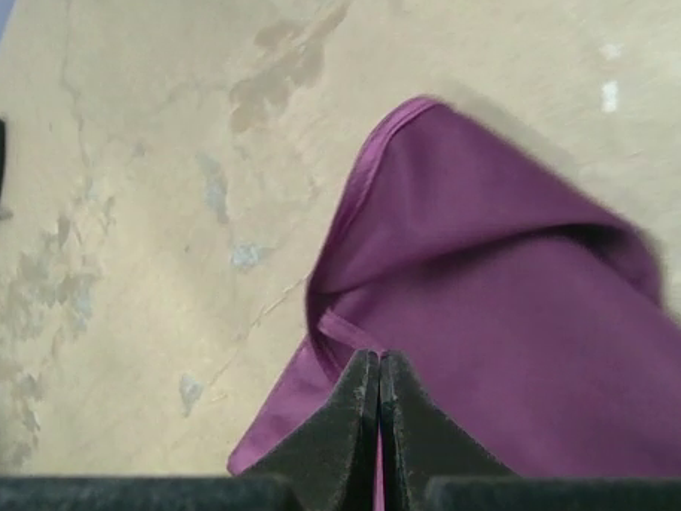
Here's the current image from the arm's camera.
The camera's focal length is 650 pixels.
- Which is nearer in depth, point 151,402 or point 264,382? Answer in a sentence.
- Looking at point 151,402 and point 264,382, the camera sits closer to point 264,382.
- From this vantage point, how far off is point 188,203 (centimeters)? Answer in a sentence.
- Point 188,203 sits 32cm from the camera.
- Please determine how far apart point 298,42 and point 188,203 are. [centimeters] Answer in a sentence.
- Between point 298,42 and point 188,203, the distance is 9cm.
- How far is point 115,254 from where the picture was taken (centimeters)? Answer in a sentence.
- The camera depth at point 115,254 is 35cm.
- Give me the range from the camera to point 543,94. [centimeters] Answer in a sentence.
- From the viewpoint of this photo, point 543,94 is 20cm away.
- What's the straight distance from point 404,389 over to point 151,402 (centimeters)? Answer in a sentence.
- Measured point to point, point 404,389 and point 151,402 are 23cm apart.
